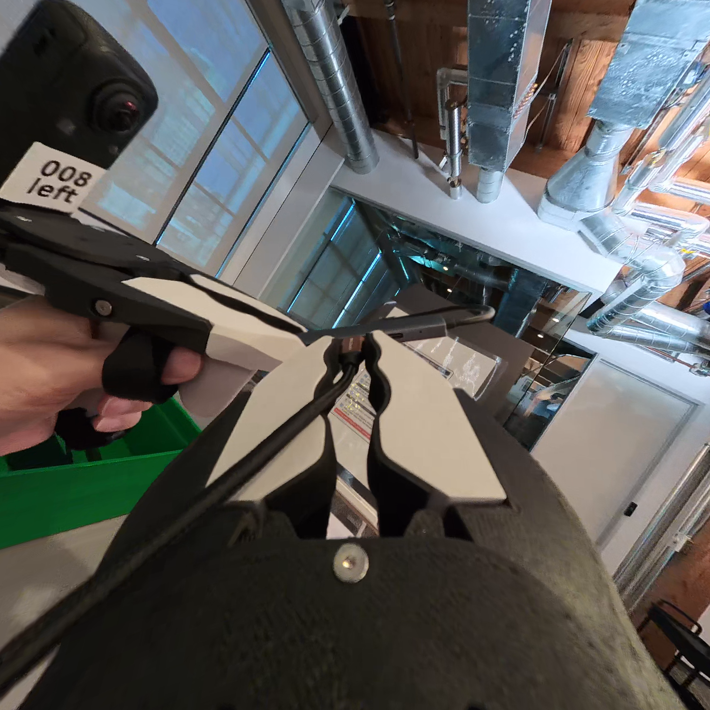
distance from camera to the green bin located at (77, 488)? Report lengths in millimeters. Approximately 280 millimeters.
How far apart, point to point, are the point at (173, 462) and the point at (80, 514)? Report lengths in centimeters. Somewhere around 36.0 centimeters.
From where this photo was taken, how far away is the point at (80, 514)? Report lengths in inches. Depth: 12.0 inches.
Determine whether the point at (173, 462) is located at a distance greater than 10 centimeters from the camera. No.
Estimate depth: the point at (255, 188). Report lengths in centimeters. The depth is 320.6 centimeters.
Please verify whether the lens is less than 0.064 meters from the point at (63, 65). No.
